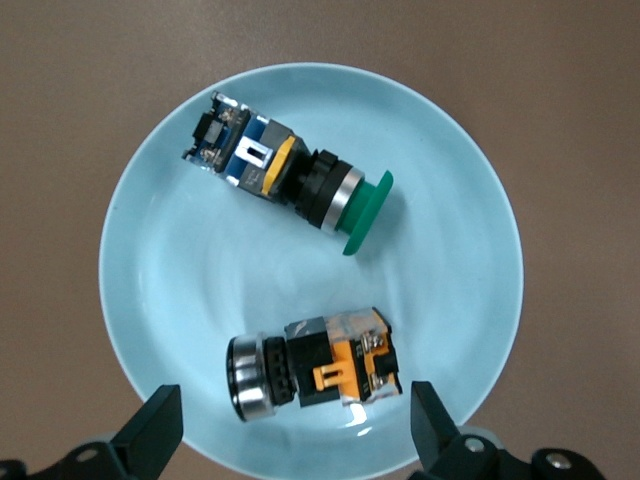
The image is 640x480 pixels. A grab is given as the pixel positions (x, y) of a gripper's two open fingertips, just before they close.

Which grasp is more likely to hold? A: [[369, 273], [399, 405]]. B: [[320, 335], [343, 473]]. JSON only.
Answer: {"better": "A", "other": "finger_hits_object"}

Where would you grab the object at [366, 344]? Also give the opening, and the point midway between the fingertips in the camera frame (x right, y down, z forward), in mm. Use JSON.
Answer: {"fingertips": [[308, 294], [329, 405]], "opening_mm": 52, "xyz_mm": [-2, 48, 175]}

